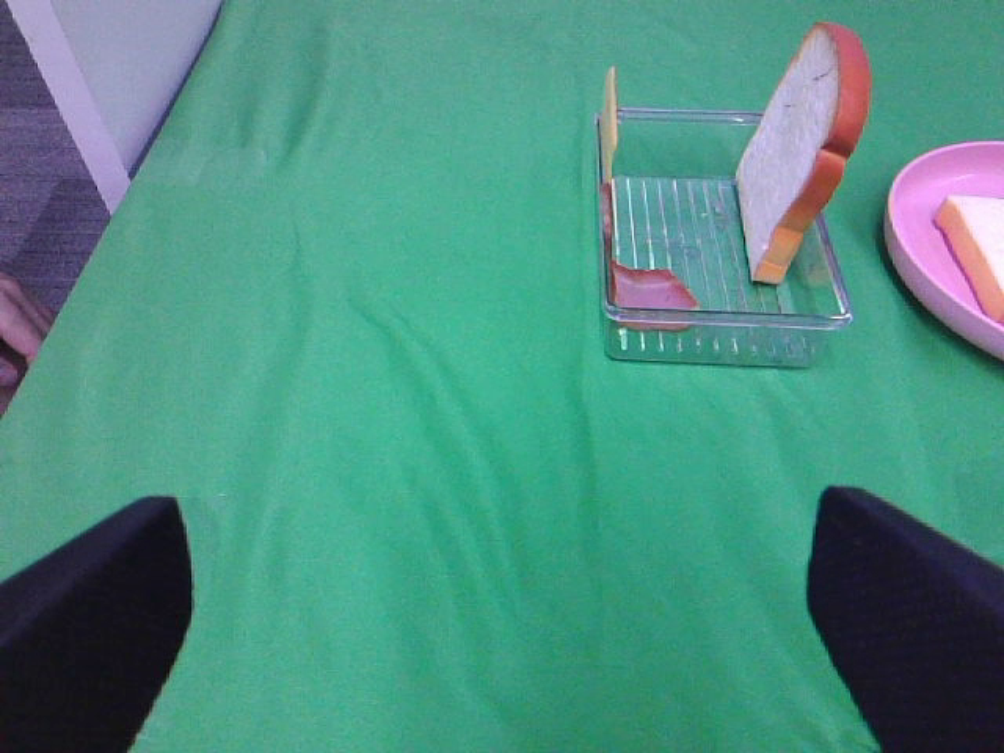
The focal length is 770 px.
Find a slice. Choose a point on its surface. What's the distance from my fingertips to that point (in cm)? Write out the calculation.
Where the fingertips would meet: pixel (498, 545), depth ≈ 12.1 cm
Slice: pixel (789, 173), depth ≈ 46.0 cm
Forward = object depth − fingertip depth = 46.0 − 12.1 = 33.9 cm
Right of the fingertips ≈ 17.2 cm
Down from the fingertips ≈ -13.1 cm
Distance = √(forward² + right² + down²) = √(33.9² + 17.2² + (-13.1)²) = 40.2 cm
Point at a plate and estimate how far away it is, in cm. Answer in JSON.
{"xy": [960, 168], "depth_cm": 55.0}
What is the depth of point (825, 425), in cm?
43.2
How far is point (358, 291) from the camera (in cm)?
49.2
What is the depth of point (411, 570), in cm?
37.4
